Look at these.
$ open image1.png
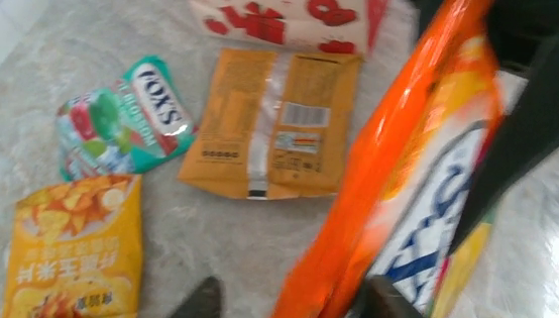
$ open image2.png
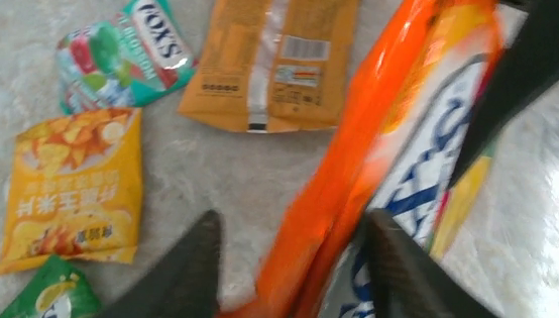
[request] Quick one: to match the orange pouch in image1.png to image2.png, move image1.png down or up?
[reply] up
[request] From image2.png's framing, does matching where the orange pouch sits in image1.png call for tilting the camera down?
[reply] no
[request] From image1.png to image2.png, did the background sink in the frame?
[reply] no
